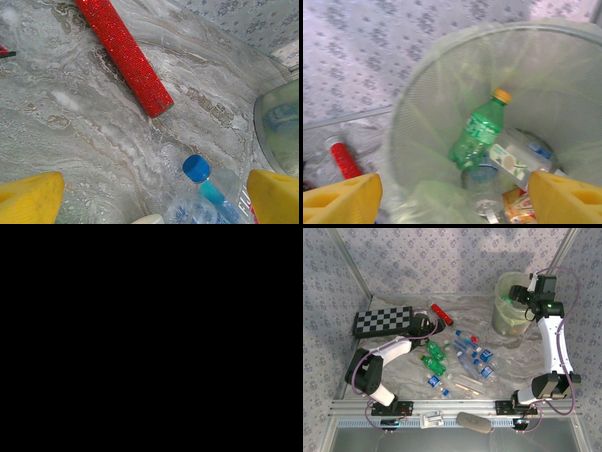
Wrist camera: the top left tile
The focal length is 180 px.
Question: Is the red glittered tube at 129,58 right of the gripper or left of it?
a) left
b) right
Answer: a

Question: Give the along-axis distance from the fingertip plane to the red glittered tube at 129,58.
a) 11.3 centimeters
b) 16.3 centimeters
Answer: b

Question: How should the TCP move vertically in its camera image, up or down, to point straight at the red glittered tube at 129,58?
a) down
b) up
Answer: b

